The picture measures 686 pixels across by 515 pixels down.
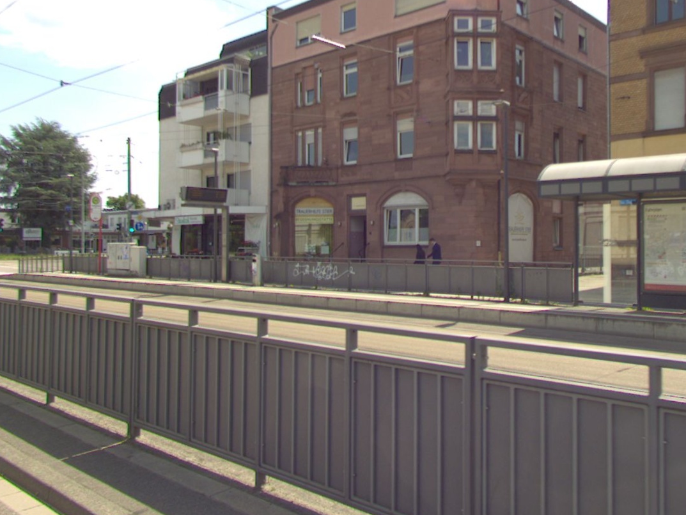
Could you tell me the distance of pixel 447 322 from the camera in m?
13.5

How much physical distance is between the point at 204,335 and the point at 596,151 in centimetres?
3025

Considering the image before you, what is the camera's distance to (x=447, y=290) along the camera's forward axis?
16.3m

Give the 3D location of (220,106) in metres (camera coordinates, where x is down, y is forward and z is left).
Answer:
(-8.50, 37.00, 7.01)

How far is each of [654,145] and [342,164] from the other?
617 inches

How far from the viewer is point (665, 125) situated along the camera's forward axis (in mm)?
21588

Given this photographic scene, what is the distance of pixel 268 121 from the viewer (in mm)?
36800

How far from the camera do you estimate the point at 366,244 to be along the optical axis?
3369 cm

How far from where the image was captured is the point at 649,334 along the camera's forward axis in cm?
1060

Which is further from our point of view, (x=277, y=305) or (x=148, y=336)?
(x=277, y=305)

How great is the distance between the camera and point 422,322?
45.9 ft

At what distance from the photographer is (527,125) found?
30125 mm

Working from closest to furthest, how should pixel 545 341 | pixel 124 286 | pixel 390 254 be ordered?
pixel 545 341 < pixel 124 286 < pixel 390 254

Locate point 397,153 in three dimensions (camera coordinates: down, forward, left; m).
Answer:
(-4.81, 30.20, -2.65)

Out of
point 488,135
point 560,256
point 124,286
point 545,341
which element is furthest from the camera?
point 560,256

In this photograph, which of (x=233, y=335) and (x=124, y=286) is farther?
(x=124, y=286)

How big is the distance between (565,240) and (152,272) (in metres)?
20.7

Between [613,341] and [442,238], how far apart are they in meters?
17.4

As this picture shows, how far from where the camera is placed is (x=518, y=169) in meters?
29.5

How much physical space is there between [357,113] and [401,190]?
4.97 m

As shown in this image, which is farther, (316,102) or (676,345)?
(316,102)

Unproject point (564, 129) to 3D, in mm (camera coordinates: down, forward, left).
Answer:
(-6635, 33151, -11843)

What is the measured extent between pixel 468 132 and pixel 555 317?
1694 cm
